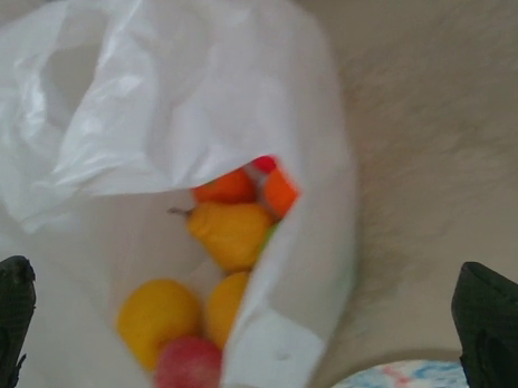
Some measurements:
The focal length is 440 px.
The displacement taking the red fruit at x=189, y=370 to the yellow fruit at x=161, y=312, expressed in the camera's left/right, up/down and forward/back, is 1.3 inches to the left, 0.8 inches up and 2.3 inches forward.
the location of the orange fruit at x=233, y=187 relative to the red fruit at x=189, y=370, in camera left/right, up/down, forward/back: 1.3 inches to the right, 5.1 inches up and 3.8 inches forward
